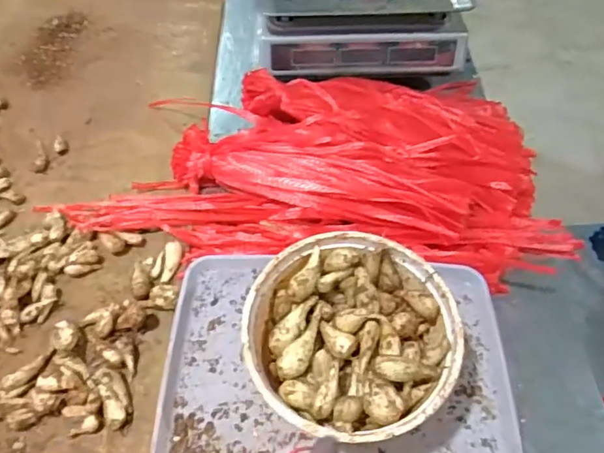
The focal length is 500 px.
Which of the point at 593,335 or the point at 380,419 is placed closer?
the point at 380,419

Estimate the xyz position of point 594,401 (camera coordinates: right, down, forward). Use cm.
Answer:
(32.4, 19.3, 55.6)

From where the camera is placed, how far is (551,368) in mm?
576

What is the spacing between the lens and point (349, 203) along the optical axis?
25.86 inches

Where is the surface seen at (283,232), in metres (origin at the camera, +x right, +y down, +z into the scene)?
(-0.025, 0.007, 0.658)

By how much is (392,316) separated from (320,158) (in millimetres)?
303

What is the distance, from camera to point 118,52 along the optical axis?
0.893 metres

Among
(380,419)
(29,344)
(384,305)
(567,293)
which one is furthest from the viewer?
(567,293)

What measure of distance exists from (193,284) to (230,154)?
23.4 cm

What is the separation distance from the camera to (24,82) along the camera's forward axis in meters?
0.834

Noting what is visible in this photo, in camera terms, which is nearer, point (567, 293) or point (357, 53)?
point (357, 53)

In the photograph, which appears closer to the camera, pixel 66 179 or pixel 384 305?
pixel 384 305

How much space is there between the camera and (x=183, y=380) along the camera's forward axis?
452 millimetres

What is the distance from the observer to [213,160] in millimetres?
693

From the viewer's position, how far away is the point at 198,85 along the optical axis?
831 millimetres

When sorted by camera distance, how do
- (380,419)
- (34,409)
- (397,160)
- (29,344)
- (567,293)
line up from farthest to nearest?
(567,293) → (397,160) → (29,344) → (34,409) → (380,419)

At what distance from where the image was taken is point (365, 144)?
0.673 meters

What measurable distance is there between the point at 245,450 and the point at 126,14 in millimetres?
856

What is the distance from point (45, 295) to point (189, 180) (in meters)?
0.231

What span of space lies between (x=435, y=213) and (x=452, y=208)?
22 mm

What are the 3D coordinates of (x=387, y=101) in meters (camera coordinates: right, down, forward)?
(0.123, -0.179, 0.721)

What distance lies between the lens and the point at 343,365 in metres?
0.416

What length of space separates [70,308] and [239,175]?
10.43 inches
